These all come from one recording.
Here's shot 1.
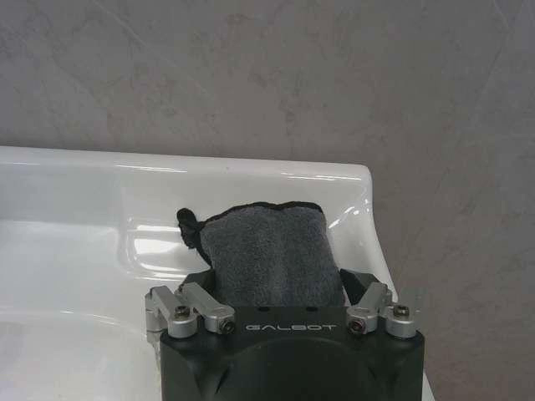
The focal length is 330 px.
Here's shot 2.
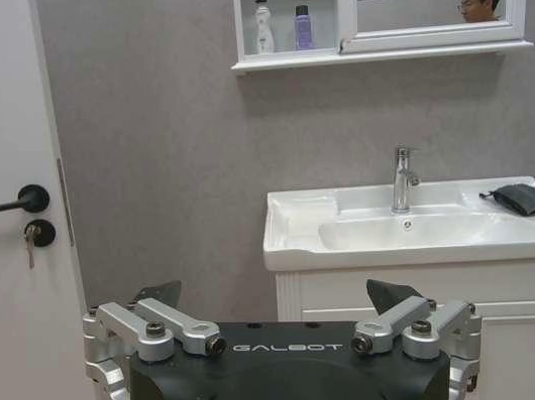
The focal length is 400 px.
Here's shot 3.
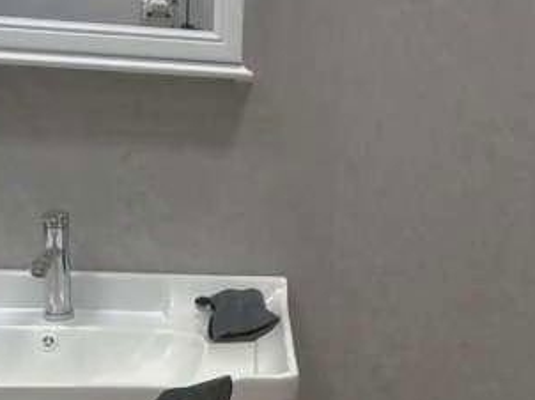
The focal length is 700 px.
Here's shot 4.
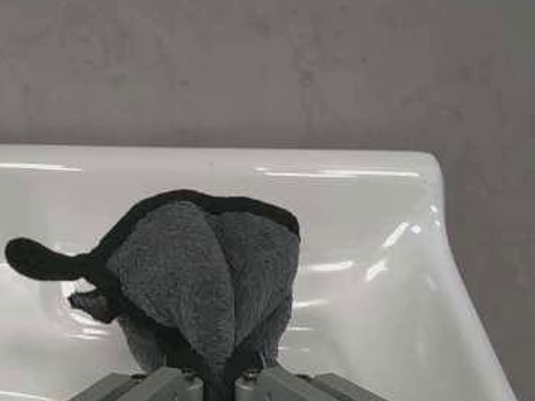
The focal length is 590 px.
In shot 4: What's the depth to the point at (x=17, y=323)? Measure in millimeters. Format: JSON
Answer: {"answer_mm": 307}
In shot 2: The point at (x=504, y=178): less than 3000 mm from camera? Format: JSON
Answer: {"answer": true}
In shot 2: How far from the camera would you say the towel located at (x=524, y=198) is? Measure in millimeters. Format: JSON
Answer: {"answer_mm": 1083}
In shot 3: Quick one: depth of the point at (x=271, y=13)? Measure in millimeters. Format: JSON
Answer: {"answer_mm": 1303}
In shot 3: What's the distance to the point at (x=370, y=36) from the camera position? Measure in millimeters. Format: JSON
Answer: {"answer_mm": 1312}
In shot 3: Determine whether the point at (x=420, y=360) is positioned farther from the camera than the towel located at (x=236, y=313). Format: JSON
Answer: {"answer": true}
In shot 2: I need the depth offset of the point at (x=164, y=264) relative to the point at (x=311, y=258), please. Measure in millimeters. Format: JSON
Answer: {"answer_mm": 492}
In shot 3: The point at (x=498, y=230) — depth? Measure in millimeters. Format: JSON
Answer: {"answer_mm": 1355}
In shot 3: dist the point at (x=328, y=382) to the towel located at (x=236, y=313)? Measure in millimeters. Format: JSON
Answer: {"answer_mm": 322}
